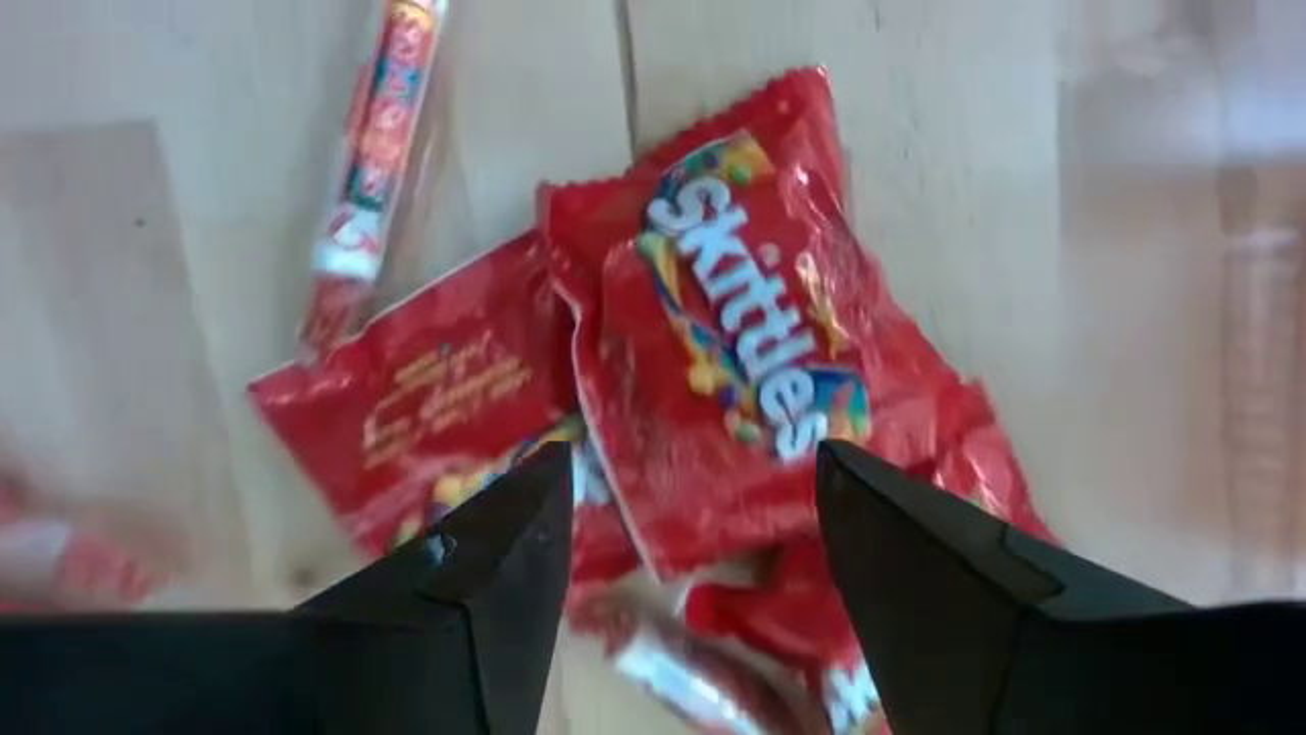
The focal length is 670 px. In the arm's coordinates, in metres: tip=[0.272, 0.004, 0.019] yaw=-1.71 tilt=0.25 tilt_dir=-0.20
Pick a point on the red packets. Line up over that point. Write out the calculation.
Red packets: pixel (717, 427)
Going straight down, the gripper lands at: (704, 455)
Error right in the image ≈ 0.002 m
Error up in the image ≈ 0.005 m
Image right, in the arm's axes = (cos(yaw), sin(yaw)) = (cos(-1.71), sin(-1.71)) = (-0.139, -0.990)
Image up, in the arm's axes = (-sin(yaw), cos(yaw)) = (0.990, -0.139)
Move = error right * image right + error up * image up = 0.002 * (-0.139, -0.990) + 0.005 * (0.990, -0.139) = (0.005, -0.003) m
Goal = tip + move = (0.272, 0.004) + (0.005, -0.003) = (0.277, 0.001) m
Length of the move = sqrt(0.005^2 + (-0.003)^2) = 0.006 m
Lined up before the move (within 0.02 m)? 0.006 < 0.02, so yes
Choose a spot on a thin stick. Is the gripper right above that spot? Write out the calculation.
Thin stick: pixel (368, 141)
Going straight down, the gripper lands at: (704, 455)
Error right in the image ≈ -0.063 m
Error up in the image ≈ 0.058 m
Image right, in the arm's axes = (cos(yaw), sin(yaw)) = (cos(-1.71), sin(-1.71)) = (-0.139, -0.990)
Image up, in the arm's axes = (-sin(yaw), cos(yaw)) = (0.990, -0.139)
Move = error right * image right + error up * image up = -0.063 * (-0.139, -0.990) + 0.058 * (0.990, -0.139) = (0.066, 0.054) m
Goal = tip + move = (0.272, 0.004) + (0.066, 0.054) = (0.338, 0.058) m
Length of the move = sqrt(0.066^2 + 0.054^2) = 0.085 m
Lined up (within 0.02 m)? 0.085 >= 0.02, so no
